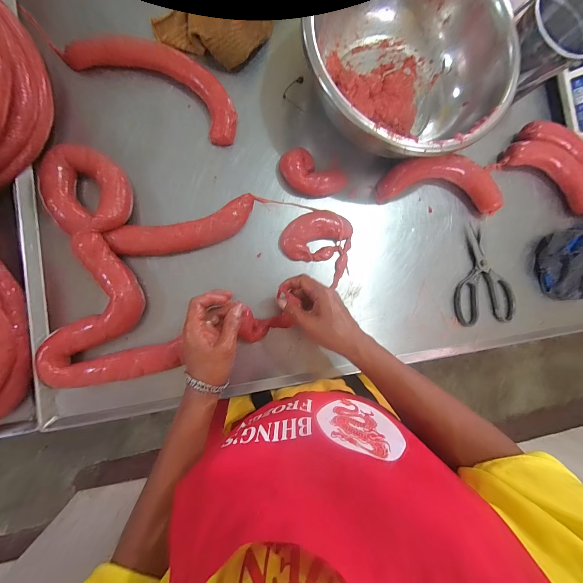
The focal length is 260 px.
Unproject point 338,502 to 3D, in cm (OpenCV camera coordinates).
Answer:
(3.2, 14.7, 18.2)

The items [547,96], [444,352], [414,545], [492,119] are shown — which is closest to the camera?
[414,545]

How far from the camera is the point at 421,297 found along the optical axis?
1.648 ft

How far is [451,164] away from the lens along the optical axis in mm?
474

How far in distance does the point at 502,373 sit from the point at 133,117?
6.037ft

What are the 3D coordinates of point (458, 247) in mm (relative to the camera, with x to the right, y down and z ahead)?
(331, -87, 517)

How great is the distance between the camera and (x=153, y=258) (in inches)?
16.84

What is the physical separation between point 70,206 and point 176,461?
39.7 centimetres

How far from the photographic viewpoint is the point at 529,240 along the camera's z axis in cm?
54.8

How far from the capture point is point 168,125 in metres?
0.447

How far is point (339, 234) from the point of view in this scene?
1.527 feet

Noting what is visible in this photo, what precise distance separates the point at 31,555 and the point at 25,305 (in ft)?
2.848

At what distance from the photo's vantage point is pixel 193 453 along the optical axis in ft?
1.012

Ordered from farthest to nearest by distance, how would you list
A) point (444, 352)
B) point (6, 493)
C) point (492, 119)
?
point (6, 493) > point (444, 352) > point (492, 119)

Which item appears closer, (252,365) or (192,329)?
(192,329)

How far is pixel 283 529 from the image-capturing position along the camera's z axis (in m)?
0.157

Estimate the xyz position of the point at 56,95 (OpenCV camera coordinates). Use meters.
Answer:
(-0.380, -0.318, 0.423)

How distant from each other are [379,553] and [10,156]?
24.07 inches

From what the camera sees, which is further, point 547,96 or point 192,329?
point 547,96

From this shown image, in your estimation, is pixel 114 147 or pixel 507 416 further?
pixel 507 416

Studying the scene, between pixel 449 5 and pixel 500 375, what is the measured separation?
1576 millimetres

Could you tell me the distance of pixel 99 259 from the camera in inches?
15.27

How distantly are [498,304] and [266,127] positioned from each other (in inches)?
22.39
